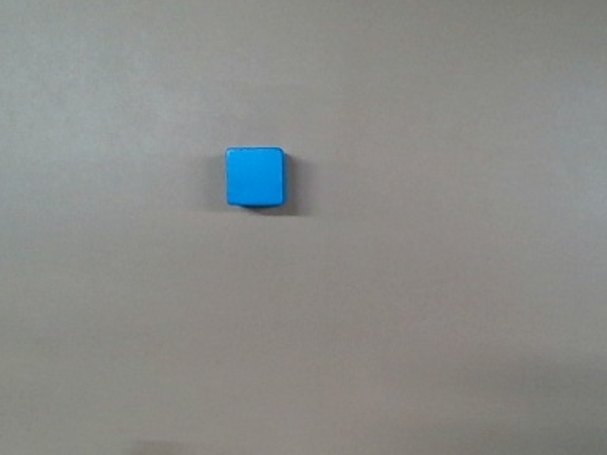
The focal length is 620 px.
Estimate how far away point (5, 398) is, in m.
0.608
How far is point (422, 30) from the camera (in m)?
0.562
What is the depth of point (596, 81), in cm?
56.4
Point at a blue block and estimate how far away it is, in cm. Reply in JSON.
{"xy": [255, 168], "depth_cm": 53.3}
